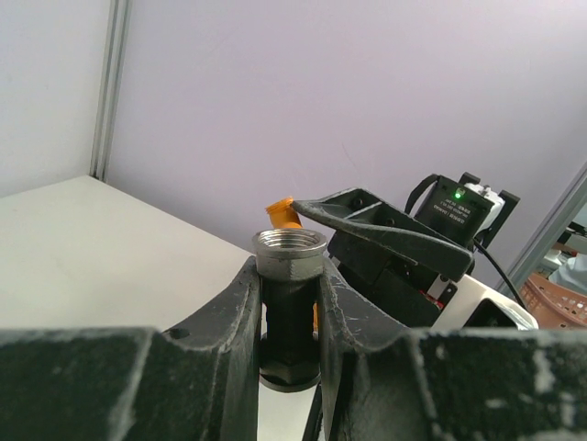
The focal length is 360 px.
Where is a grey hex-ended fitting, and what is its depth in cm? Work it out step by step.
Pixel: (290, 253)
Edge pixels: (256, 254), (322, 254)
Size in the image = 322 − 256 = 66 px
Real size ≈ 2.3 cm
Depth = focal length × real size / size in the image = 360 × 2.3 / 66 = 12.5 cm
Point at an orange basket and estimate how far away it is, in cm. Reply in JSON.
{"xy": [557, 307], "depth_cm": 74.3}
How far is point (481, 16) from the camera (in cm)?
63.8
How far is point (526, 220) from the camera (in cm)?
73.6
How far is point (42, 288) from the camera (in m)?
0.545
